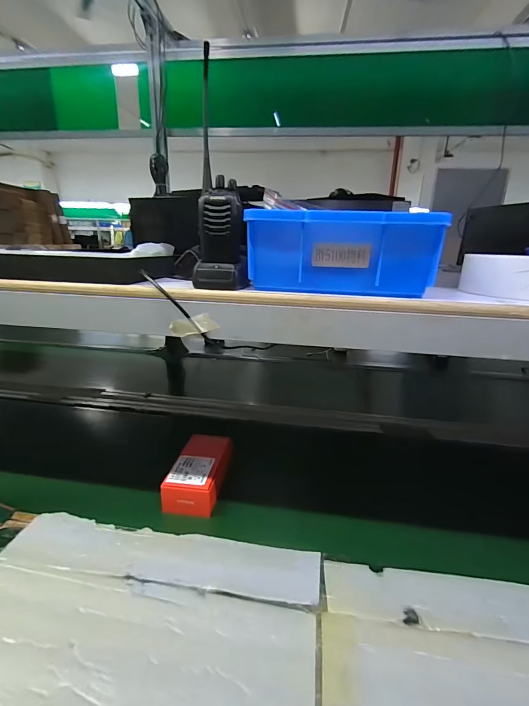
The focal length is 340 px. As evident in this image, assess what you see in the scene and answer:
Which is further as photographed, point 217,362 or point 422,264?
point 217,362

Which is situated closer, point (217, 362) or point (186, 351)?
point (186, 351)

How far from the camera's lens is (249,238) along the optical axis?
1.405ft

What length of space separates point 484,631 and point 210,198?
25.88 inches

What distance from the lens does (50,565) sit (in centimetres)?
50.7

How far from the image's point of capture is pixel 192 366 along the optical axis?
1720 millimetres

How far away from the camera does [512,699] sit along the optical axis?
0.38 metres

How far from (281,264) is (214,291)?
0.09 m

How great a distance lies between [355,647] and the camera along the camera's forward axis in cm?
41.8

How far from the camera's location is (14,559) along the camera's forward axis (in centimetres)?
51.6

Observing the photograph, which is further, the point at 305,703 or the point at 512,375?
the point at 512,375

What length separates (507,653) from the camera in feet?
1.37

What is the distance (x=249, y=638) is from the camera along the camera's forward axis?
424 millimetres

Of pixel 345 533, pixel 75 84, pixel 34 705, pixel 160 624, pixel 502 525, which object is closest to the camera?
pixel 34 705

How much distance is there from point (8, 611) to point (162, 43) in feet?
5.26

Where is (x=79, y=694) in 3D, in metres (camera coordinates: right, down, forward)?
(-0.199, 0.368, 0.367)

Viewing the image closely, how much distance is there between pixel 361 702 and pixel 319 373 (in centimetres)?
124.8

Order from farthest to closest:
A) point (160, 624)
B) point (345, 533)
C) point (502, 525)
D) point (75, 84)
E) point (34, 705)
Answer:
point (75, 84), point (345, 533), point (502, 525), point (160, 624), point (34, 705)

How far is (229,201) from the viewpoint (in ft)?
1.41

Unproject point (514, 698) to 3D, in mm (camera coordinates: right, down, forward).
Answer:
(278, 384, 379)

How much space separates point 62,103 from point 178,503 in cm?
163.0

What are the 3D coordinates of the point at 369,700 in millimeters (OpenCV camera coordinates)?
(114, 378, 371)

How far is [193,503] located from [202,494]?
0.02 m
